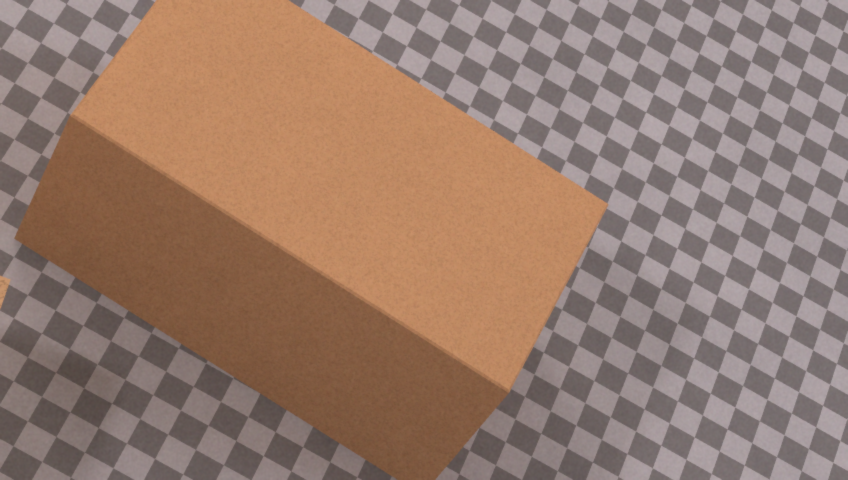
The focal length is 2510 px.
depth from camera for the box at column 312, row 225
Measure in millimetres. around 917 mm
What's the camera depth reading for the spot at column 460, row 97? Measure in millimetres. around 1092 mm
How much distance lies between the box at column 312, row 225 and the spot at column 282, row 232, point to point? Measure in millimetres. around 13 mm
From this vantage point, how far off is the spot at column 842, row 295? Measure in millimetres. around 1114 mm
Am I right that the spot at column 335, row 241 is closer to the camera than the spot at column 728, row 117, or not? Yes or no? yes
Give me the range from the camera to the spot at column 282, row 232. Measure in millimetres. around 910 mm
For this image, determine the depth of the spot at column 658, row 221. Measure in millimetres. around 1097 mm
How much is the distance from the spot at column 728, row 117 to the spot at column 842, row 295? Measure in millimetres. around 98 mm
